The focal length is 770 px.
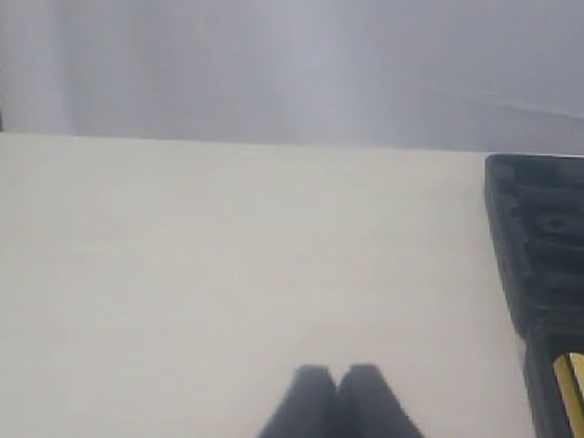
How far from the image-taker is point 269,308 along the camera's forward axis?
0.476 m

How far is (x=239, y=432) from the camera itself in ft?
1.257

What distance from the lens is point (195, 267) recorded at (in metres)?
0.513

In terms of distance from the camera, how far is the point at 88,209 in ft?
1.883

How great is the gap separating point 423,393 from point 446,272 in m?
0.124

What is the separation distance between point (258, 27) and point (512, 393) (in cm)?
54.3

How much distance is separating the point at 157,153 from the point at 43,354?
263mm

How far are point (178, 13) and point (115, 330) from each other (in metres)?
0.469

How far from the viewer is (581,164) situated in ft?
1.981

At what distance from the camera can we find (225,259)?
52.2cm

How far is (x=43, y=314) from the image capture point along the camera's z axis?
46.3 centimetres

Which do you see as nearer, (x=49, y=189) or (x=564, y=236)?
(x=564, y=236)

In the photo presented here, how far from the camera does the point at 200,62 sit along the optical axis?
852 mm

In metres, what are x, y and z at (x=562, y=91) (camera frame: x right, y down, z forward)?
(0.322, -0.151, 0.906)

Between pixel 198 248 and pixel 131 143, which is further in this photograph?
pixel 131 143

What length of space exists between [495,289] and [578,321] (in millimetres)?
90

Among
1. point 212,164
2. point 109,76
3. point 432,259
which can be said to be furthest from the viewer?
point 109,76

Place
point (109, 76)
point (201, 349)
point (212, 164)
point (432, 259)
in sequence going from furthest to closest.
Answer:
point (109, 76) → point (212, 164) → point (432, 259) → point (201, 349)

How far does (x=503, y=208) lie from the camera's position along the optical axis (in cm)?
53.7

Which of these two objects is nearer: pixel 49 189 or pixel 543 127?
pixel 49 189

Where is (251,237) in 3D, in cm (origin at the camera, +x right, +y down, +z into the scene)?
(-2.8, 1.3, 54.7)

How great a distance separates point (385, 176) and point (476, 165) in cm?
8.8

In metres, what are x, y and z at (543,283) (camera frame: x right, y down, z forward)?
(0.149, 0.038, 0.449)
